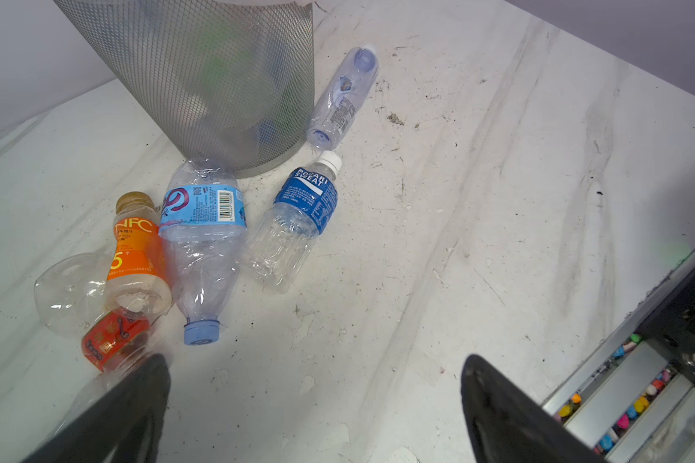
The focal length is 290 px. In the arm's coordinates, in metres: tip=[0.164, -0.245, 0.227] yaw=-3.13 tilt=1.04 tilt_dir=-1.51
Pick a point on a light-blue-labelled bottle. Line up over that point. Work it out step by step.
Light-blue-labelled bottle: at (343, 96)
Spot straight below the gripper: (334, 396)
Error right in the picture ~ 0.028 m
Error up in the picture ~ 0.321 m
Picture right, in the arm's axes = (cos(yaw), sin(yaw)) = (cos(-3.13), sin(-3.13)) = (-1.000, -0.012)
Picture up, in the arm's axes = (-sin(yaw), cos(yaw)) = (0.012, -1.000)
Move = error right * picture right + error up * picture up = 0.028 * (-1.000, -0.012) + 0.321 * (0.012, -1.000) = (-0.024, -0.321) m
Goal = tip + move = (0.164, -0.245) + (-0.024, -0.321) = (0.140, -0.566) m
Length of the move = sqrt((-0.024)**2 + (-0.321)**2) = 0.322 m
Lined up to begin with (within 0.02 m)? 0.322 >= 0.02, so no
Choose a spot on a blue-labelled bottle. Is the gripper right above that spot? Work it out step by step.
Blue-labelled bottle: at (303, 223)
Spot straight below the gripper: (334, 396)
Error right in the picture ~ -0.023 m
Error up in the picture ~ 0.139 m
Picture right, in the arm's axes = (cos(yaw), sin(yaw)) = (cos(-3.13), sin(-3.13)) = (-1.000, -0.012)
Picture up, in the arm's axes = (-sin(yaw), cos(yaw)) = (0.012, -1.000)
Move = error right * picture right + error up * picture up = -0.023 * (-1.000, -0.012) + 0.139 * (0.012, -1.000) = (0.025, -0.139) m
Goal = tip + move = (0.164, -0.245) + (0.025, -0.139) = (0.189, -0.384) m
Length of the move = sqrt(0.025**2 + (-0.139)**2) = 0.141 m
Lined up (within 0.02 m)? 0.141 >= 0.02, so no
